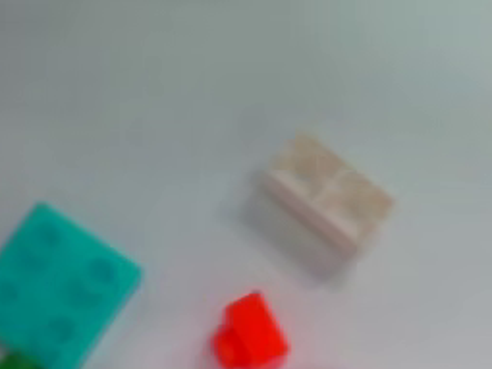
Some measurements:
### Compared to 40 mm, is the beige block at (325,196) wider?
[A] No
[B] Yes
A

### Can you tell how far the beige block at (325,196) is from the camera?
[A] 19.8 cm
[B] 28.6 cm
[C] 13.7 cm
B

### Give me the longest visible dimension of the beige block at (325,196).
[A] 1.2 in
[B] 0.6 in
A

